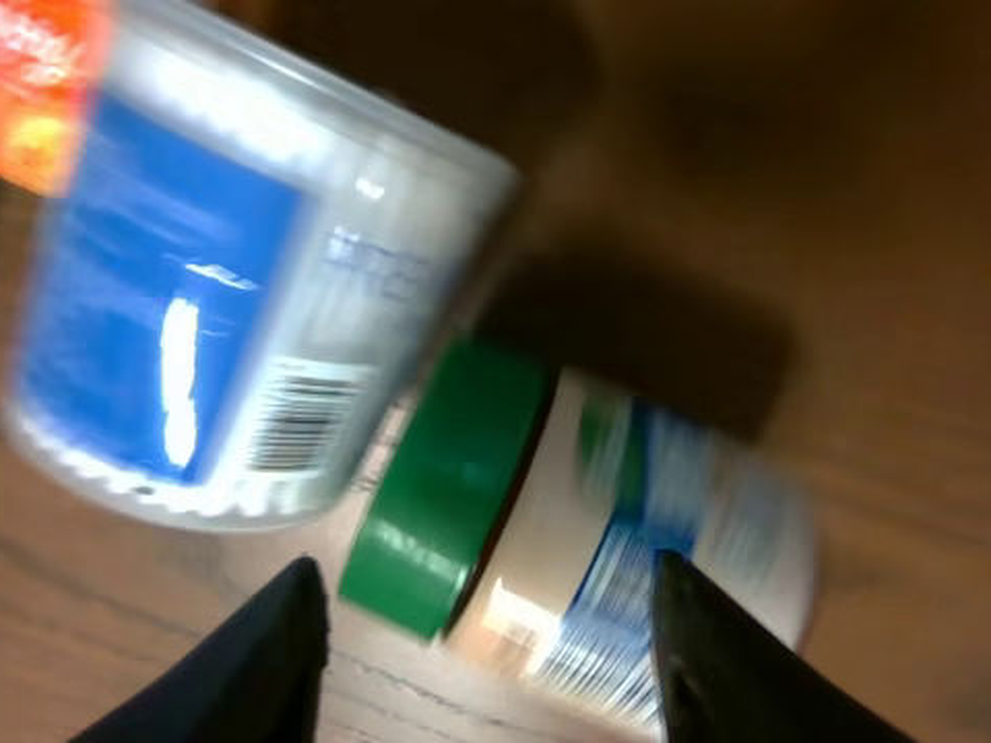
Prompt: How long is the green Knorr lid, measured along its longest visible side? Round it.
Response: about 5 cm

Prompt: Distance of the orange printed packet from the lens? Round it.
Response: about 15 cm

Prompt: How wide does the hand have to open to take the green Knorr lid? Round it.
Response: about 2 cm

